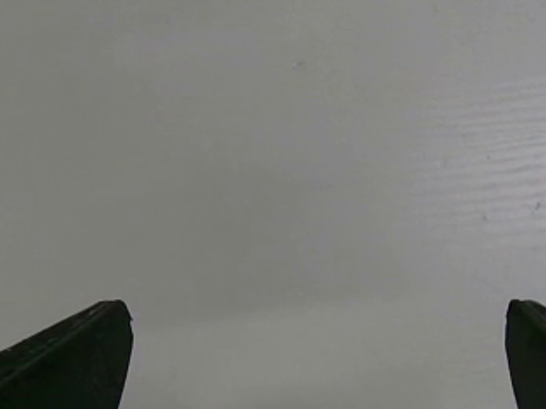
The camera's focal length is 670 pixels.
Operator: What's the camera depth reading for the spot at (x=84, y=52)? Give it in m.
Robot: 0.311 m.
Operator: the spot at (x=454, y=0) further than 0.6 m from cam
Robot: No.
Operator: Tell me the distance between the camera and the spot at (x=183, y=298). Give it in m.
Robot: 0.286 m.
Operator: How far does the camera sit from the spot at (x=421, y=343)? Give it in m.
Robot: 0.264 m.
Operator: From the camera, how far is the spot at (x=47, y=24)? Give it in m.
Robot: 0.317 m.
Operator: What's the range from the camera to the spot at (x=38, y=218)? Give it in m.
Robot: 0.304 m.
